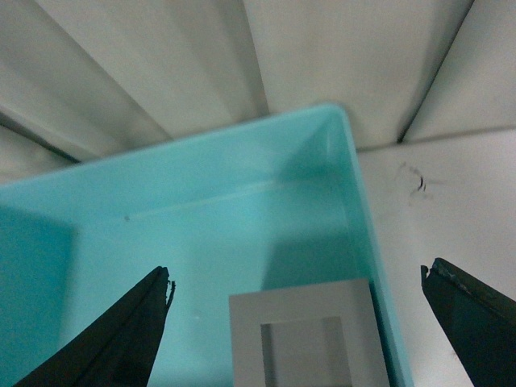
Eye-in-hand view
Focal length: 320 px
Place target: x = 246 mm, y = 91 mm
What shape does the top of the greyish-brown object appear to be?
Roughly square

Hey, is the point at (x=303, y=338) within 200 millimeters of your fingertips right now? (Y/N)
Y

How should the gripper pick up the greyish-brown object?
Gently, by its opposite sides

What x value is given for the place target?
The x value for the place target is 246 mm.

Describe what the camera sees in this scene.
A turquoise, shallow tray or box with raised edges sits on a pale surface, with a greyish-brown square-looking object at the bottom of the view. Behind it is a light, folded backdrop that looks like fabric. Two dark gripper fingers reach in from the left and right edges.

